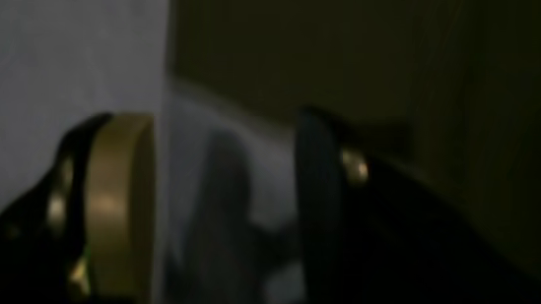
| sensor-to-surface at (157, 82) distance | 22.9 cm. |
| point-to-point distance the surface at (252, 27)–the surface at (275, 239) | 9.3 cm. |
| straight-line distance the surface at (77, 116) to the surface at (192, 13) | 6.8 cm. |
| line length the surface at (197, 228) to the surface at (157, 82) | 6.5 cm. |
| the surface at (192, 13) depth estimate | 23.7 cm. |
